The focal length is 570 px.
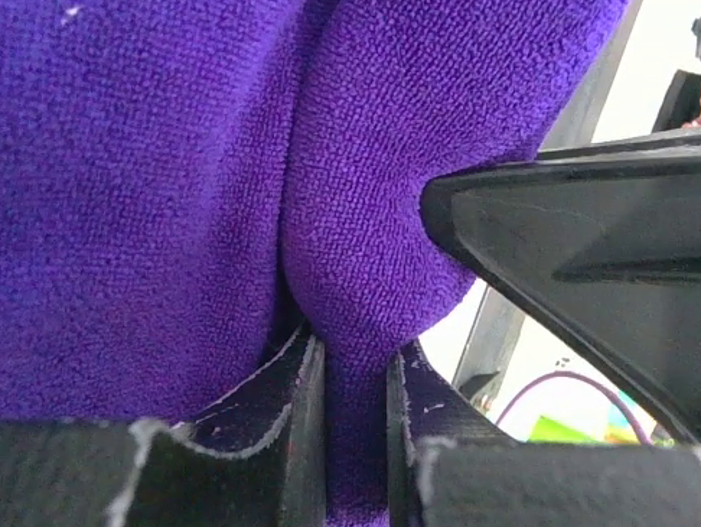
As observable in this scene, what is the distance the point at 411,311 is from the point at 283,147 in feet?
0.142

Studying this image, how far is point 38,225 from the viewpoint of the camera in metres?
0.089

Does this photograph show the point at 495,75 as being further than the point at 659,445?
Yes

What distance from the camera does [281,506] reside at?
0.226 ft

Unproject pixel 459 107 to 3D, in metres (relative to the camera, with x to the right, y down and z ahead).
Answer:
(0.021, -0.030, 0.108)

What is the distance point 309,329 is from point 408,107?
5.4cm

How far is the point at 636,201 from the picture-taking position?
107 millimetres

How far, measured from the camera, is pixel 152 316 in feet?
0.370

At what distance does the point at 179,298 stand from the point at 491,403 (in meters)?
0.310

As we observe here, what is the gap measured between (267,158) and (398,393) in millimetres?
55

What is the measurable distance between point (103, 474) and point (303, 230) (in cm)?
8.4

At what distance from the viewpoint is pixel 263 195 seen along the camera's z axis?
0.119 m

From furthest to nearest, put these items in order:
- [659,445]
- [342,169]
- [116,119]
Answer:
[342,169]
[116,119]
[659,445]

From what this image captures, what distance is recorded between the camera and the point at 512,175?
11.2 cm

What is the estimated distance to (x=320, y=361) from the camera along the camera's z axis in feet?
0.378

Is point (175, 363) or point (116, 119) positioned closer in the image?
point (116, 119)

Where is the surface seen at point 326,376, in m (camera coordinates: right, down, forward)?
(-0.005, 0.024, 0.119)

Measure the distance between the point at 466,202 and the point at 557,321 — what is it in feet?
0.104

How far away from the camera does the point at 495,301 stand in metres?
0.343

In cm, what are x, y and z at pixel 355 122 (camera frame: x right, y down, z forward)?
(0.1, -2.7, 10.8)

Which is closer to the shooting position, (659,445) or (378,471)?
(659,445)

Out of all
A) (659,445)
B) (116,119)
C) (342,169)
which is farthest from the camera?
(342,169)

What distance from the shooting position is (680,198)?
0.105 meters
